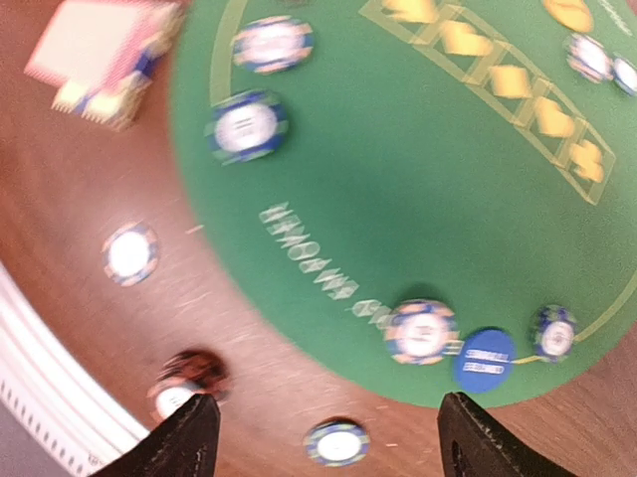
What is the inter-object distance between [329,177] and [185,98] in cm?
11.1

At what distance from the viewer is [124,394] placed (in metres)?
0.209

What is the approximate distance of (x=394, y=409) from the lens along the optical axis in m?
0.213

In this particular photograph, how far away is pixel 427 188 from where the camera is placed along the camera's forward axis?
206mm

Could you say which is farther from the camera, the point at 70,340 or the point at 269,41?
the point at 70,340

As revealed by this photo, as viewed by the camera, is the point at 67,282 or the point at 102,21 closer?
the point at 102,21

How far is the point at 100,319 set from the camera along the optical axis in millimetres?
207

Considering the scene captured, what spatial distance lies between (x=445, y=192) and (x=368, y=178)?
5.1 cm

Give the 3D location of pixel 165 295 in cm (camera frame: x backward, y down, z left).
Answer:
(-20.7, 4.0, 10.5)

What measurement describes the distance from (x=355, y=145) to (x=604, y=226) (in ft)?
0.710

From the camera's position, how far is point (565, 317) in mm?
203

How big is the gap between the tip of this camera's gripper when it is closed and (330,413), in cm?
13.9

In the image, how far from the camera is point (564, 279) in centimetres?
21.1

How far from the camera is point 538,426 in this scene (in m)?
0.218

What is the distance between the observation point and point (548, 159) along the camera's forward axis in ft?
0.680

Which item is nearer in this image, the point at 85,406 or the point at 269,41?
the point at 269,41

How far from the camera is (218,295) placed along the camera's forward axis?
8.18 inches

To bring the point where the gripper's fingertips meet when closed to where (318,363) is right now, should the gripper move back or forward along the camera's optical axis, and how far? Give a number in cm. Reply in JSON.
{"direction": "forward", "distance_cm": 11.7}

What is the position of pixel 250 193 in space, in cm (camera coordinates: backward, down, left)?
(-20.4, -2.6, 4.5)

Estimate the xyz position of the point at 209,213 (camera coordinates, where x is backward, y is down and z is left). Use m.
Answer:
(-0.204, -0.014, 0.071)

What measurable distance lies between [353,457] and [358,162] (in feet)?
0.676

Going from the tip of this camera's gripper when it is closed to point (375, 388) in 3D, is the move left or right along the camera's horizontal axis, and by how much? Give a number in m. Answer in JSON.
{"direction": "right", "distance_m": 0.034}

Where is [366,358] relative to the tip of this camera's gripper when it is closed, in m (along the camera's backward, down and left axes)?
(-0.117, 0.025, -0.027)

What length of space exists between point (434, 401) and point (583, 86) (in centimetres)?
28.1

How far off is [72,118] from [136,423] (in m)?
0.244
